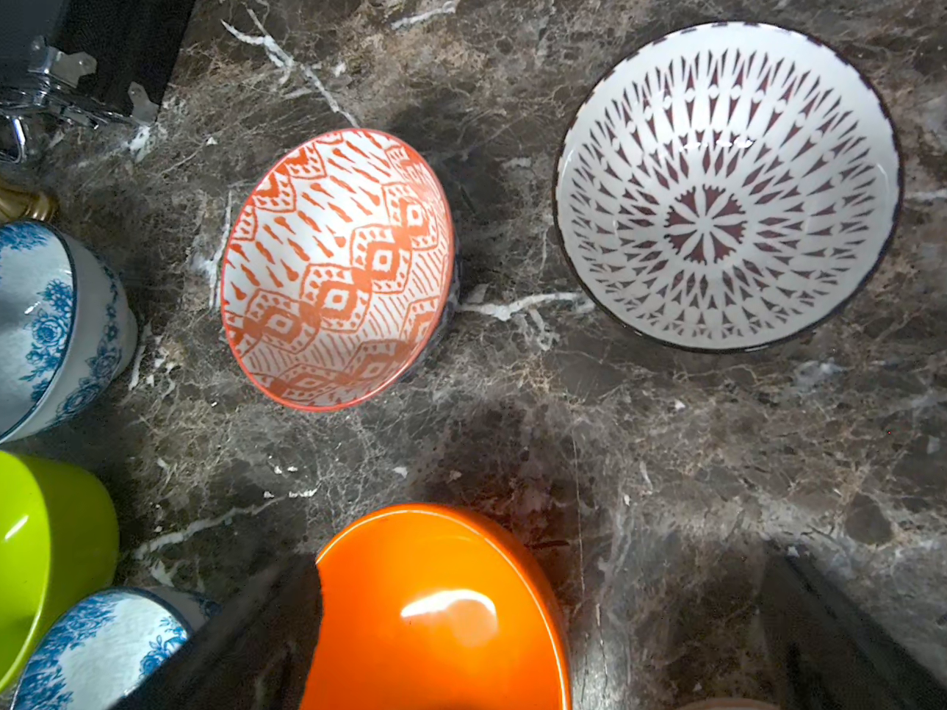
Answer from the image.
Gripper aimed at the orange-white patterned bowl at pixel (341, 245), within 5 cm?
No

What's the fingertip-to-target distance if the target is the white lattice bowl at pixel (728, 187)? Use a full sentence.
The distance separating the white lattice bowl at pixel (728, 187) from the fingertips is 17.5 cm.

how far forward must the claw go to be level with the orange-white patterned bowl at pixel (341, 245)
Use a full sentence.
The approach depth from the fingertips to the orange-white patterned bowl at pixel (341, 245) is about 18.1 cm.

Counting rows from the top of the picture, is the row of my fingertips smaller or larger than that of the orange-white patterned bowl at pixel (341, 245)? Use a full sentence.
The row number is larger for the fingertips.

